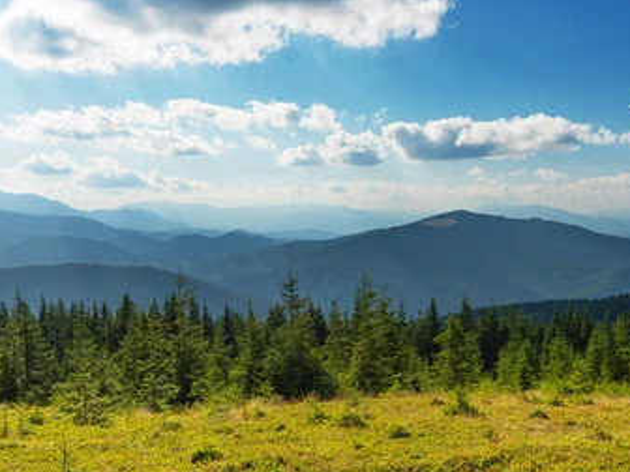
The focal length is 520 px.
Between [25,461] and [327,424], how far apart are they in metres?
11.4

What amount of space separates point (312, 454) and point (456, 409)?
9302 mm

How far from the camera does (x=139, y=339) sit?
41893 millimetres

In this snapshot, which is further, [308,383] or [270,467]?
[308,383]

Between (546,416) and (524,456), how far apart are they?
290 inches

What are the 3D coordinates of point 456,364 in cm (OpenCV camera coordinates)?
(1189, 1140, 4715)

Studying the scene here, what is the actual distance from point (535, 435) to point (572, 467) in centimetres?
406

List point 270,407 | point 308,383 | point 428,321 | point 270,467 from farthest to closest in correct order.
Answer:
point 428,321 → point 308,383 → point 270,407 → point 270,467

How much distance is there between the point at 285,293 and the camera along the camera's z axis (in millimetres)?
56672

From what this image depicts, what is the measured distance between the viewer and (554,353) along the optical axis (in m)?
54.8

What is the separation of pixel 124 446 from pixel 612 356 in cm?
5071

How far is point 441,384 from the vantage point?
42.0 meters

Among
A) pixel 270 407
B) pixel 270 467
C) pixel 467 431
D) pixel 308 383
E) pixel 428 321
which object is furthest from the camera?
pixel 428 321

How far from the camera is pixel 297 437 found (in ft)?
61.8

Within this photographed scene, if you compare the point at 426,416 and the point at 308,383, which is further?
the point at 308,383

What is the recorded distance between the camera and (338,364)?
150 feet

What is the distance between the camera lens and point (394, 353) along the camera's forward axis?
157 ft

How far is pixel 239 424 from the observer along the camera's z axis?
848 inches

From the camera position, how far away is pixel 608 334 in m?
70.9

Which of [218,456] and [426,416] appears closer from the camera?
[218,456]

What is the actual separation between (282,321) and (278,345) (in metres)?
27.4

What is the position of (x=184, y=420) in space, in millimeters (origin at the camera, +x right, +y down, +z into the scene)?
(-6205, 8830, 23536)

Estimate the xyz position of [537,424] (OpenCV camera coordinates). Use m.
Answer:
(8.29, 7.33, 21.08)
